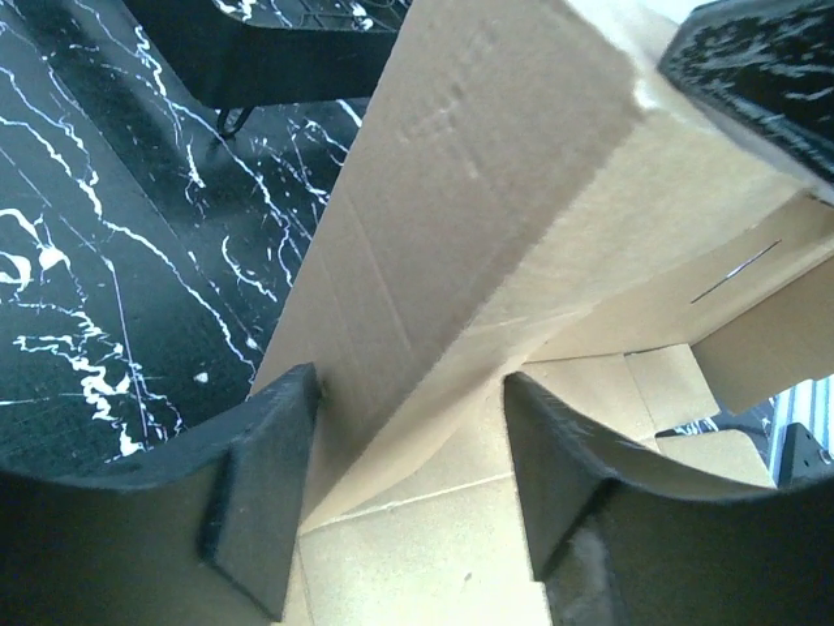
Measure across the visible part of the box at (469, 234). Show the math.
Actual span: about 12.4 cm
Edges: (296, 283), (772, 150)
Span in the image = sqrt((772 - 296)^2 + (283 - 150)^2) = 494 px
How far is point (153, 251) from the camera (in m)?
0.220
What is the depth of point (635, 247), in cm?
9.2
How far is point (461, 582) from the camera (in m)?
0.203
